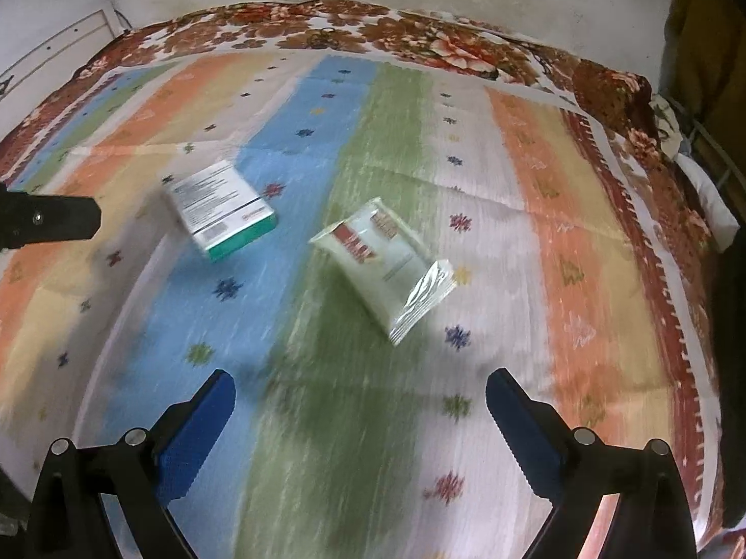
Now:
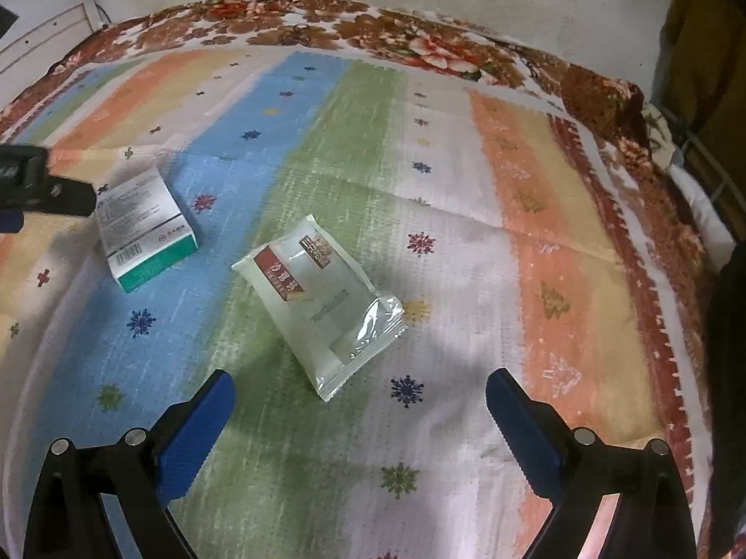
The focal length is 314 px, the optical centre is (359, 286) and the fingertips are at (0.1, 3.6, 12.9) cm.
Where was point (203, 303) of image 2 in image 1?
[285, 271]
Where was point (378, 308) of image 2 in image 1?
[434, 270]
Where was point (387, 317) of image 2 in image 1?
[440, 279]
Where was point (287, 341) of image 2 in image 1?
[364, 296]
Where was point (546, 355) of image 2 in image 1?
[566, 313]
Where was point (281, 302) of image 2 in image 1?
[357, 266]
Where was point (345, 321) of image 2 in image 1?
[408, 281]
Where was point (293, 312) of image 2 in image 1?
[368, 273]
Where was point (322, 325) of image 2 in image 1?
[391, 283]
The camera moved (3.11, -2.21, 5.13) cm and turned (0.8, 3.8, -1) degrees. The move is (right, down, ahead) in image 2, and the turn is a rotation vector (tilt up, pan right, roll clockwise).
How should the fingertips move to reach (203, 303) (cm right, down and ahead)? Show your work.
In image 1: (285, 271)
Lens distortion: too large to triangulate
Depth ~ 19.8 cm
Right of the camera ~ -10.8 cm
Down from the camera ~ 1.2 cm
From the fingertips = (right, down, depth) - fingertips = (-10.8, 1.2, 19.8) - (0.1, 3.6, 12.9) = (-10.9, -2.4, 6.9) cm
Would closing now pinch that exact spot? no
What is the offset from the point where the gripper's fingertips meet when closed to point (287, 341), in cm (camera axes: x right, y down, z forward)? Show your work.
In image 1: (364, 296)
Lens distortion: small
With the camera's turn undone = (364, 296) rotated by (-0.8, -3.8, 1) degrees = (343, 300)
Shift in x = 343 - 287 = 56 px
Pixels from centre = 343 - 359 = -16 px
Depth = (focal length * move right - pixels from centre * move ahead) / shift = (314 * 3.11 - (-16) * 5.13) / 56 = (976.54 - (-82.08)) / 56 = 1058.62 / 56 = 18.9 cm
Right of the camera ~ -4.5 cm
Down from the camera ~ 3.4 cm
From the fingertips = (right, down, depth) - fingertips = (-4.5, 3.4, 18.9) - (0.1, 3.6, 12.9) = (-4.6, -0.2, 6.0) cm
Would closing now pinch that exact spot? no
